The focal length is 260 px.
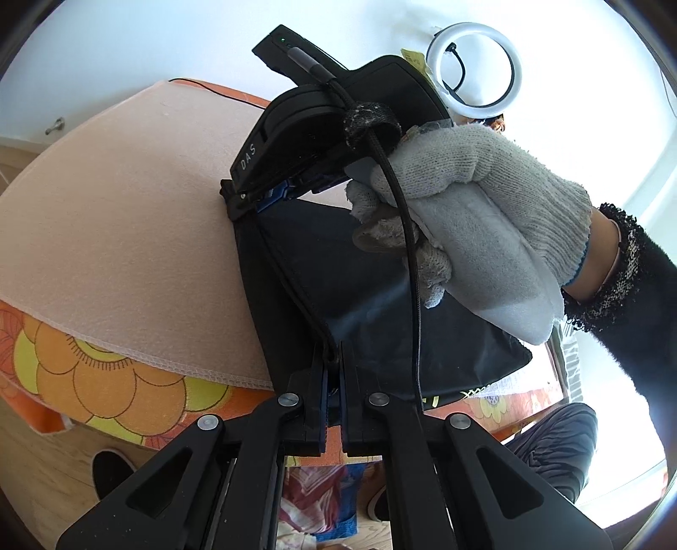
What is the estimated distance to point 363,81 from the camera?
0.285 feet

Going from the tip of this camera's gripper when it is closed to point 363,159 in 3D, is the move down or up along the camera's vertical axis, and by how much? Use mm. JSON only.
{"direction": "up", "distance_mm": 84}

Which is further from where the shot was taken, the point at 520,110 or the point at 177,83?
the point at 520,110

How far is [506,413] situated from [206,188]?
47.6cm

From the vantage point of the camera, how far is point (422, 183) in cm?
8.3

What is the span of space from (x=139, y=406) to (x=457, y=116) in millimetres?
775

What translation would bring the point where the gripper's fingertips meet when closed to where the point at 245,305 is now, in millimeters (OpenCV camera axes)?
(-62, -18, 41)

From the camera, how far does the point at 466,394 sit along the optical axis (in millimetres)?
216

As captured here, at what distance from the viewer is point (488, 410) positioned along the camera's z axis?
10.34 inches

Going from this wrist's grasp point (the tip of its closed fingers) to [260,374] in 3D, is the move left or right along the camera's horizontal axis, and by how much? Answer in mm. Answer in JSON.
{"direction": "left", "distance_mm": 46}

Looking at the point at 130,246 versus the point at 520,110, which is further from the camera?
the point at 520,110

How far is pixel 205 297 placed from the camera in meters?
0.16

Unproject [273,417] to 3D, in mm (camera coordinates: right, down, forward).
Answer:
(-17, 38, 65)

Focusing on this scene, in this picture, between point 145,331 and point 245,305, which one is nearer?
point 145,331

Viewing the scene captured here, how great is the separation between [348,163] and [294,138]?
2.6 centimetres

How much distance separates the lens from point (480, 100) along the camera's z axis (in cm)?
48.6

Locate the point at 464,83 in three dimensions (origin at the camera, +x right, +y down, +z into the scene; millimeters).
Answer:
(330, -504, 465)

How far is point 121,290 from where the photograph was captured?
0.13 m

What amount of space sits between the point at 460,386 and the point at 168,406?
0.777 ft

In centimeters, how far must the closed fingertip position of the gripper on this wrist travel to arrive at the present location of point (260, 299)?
5.9

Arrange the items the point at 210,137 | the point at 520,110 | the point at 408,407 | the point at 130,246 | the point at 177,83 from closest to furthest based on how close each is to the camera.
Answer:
1. the point at 408,407
2. the point at 130,246
3. the point at 210,137
4. the point at 177,83
5. the point at 520,110

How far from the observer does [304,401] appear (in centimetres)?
7.6

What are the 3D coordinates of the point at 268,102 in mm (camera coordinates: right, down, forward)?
(-145, -387, 462)

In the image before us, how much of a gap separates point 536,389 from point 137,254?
0.69 meters

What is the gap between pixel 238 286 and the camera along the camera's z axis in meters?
0.18

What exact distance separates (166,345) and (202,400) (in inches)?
1.52

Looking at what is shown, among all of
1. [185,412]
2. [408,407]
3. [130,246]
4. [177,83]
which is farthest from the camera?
[177,83]
